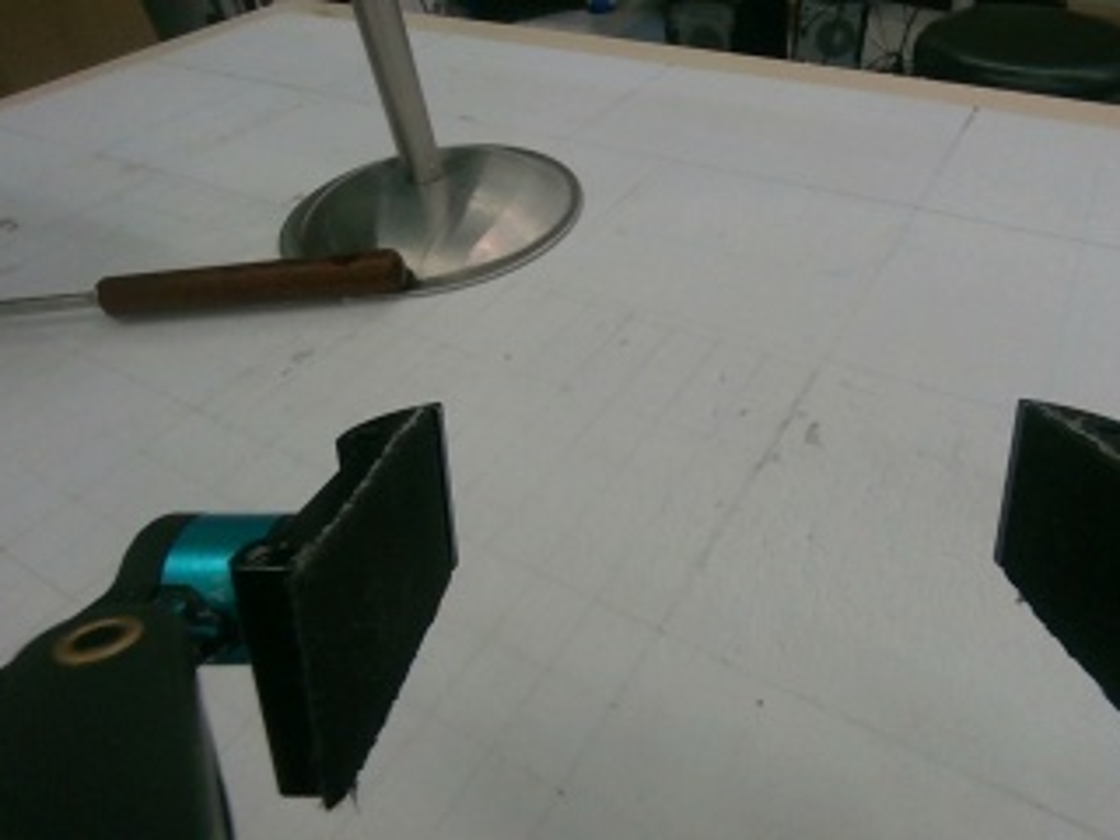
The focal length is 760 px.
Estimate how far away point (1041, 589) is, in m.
0.093
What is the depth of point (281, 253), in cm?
35.6
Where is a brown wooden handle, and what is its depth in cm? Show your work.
Position in the image: (330, 278)
Opposite edges: (96, 300), (406, 270)
Size in pixels = sqrt((406 - 96)^2 + (300 - 270)^2) = 311 px
Real size ≈ 13.0 cm
Distance from the camera = focal length * real size / size in pixels = 760 * 13.0 / 311 = 31.8 cm
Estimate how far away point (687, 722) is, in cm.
18.4
